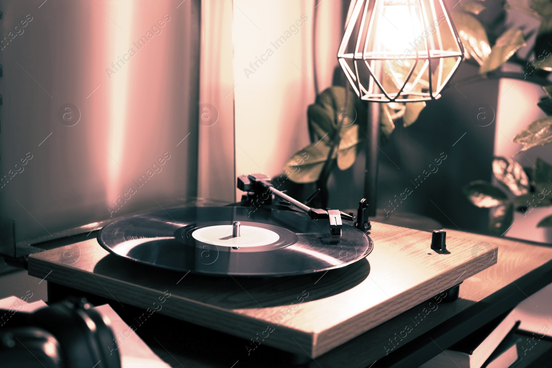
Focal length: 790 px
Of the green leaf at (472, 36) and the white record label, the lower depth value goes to the white record label.
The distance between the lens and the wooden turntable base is 73.1 centimeters.
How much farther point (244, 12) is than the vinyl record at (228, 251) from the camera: 59.5 centimeters.
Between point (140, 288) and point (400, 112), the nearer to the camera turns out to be point (140, 288).
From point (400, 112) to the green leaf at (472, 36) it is 18.9 centimeters.
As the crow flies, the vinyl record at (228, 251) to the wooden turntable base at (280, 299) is 9.9 centimeters.
